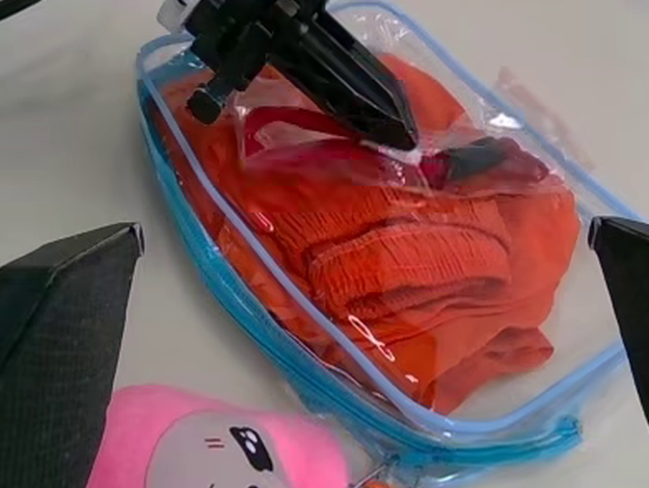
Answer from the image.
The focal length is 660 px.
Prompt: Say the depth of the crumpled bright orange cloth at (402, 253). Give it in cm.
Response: 26.2

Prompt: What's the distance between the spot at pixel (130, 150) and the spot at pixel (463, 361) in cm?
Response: 18.9

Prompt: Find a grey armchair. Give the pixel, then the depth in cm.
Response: not in the image

